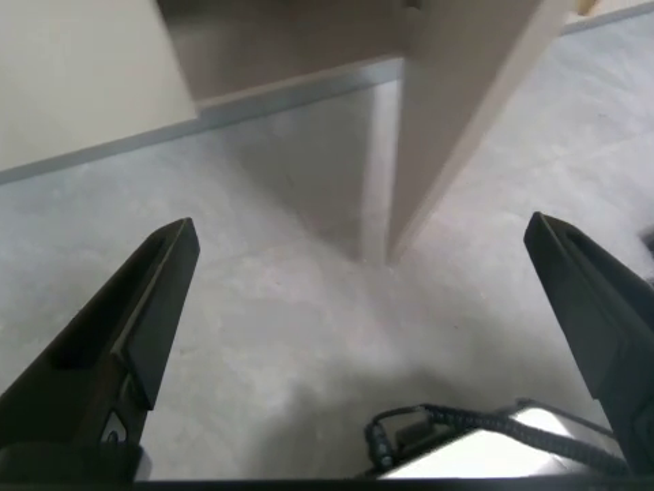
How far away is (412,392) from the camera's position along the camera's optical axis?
0.728 meters

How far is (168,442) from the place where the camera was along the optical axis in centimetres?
68.4

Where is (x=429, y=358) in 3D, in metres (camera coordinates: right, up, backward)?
(0.173, -0.190, -0.747)

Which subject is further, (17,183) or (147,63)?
(17,183)

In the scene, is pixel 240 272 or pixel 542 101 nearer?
pixel 240 272

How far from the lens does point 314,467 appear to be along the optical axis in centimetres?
68.6

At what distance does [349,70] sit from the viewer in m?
0.753

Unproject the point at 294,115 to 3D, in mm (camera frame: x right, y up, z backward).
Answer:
(-65, 261, -890)

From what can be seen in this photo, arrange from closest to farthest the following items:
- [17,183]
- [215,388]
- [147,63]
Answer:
[147,63] → [215,388] → [17,183]

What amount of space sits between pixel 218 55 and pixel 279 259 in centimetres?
34.8

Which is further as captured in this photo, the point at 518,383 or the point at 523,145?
the point at 523,145

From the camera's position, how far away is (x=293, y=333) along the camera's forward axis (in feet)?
2.459

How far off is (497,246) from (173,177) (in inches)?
24.29

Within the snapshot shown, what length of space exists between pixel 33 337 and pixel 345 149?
63.3 cm

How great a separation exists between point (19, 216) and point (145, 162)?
234 mm

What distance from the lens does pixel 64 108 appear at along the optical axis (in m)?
0.623

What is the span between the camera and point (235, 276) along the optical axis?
776mm

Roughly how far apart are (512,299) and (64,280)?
0.778m

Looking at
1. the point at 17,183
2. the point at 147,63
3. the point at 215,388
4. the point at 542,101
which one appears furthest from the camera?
the point at 542,101

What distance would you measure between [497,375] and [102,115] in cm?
75.2

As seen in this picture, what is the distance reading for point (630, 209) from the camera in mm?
848

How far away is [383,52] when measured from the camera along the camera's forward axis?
2.469 feet

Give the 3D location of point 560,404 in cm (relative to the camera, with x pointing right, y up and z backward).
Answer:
(38.9, -26.5, -72.7)
